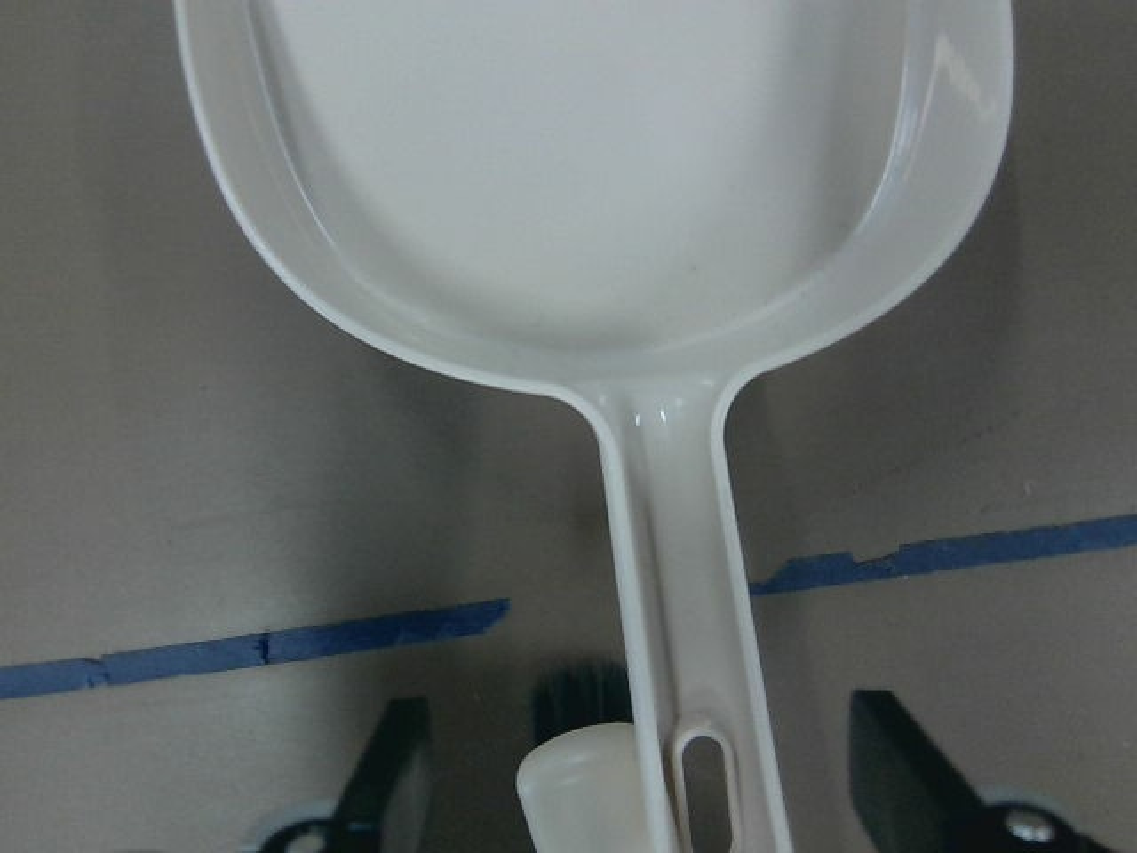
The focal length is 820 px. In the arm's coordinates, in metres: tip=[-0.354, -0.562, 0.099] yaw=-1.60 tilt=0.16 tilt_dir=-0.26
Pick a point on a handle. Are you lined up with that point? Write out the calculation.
Handle: at (681, 576)
Spot straight below the gripper: (623, 682)
Offset right in the picture ≈ 0.014 m
Offset up in the picture ≈ 0.023 m
Picture right, in the arm's axes = (cos(yaw), sin(yaw)) = (cos(-1.60), sin(-1.60)) = (-0.029, -1.000)
Picture up, in the arm's axes = (-sin(yaw), cos(yaw)) = (1.000, -0.029)
Move = offset right × picture right + offset up × picture up = 0.014 × (-0.029, -1.000) + 0.023 × (1.000, -0.029) = (0.023, -0.015) m
Target = tip + move = (-0.354, -0.562) + (0.023, -0.015) = (-0.331, -0.577) m
Distance to move = √(0.023² + (-0.015)²) = 0.027 m
Lined up (within 0.02 m)? 0.027 ≥ 0.02, so no
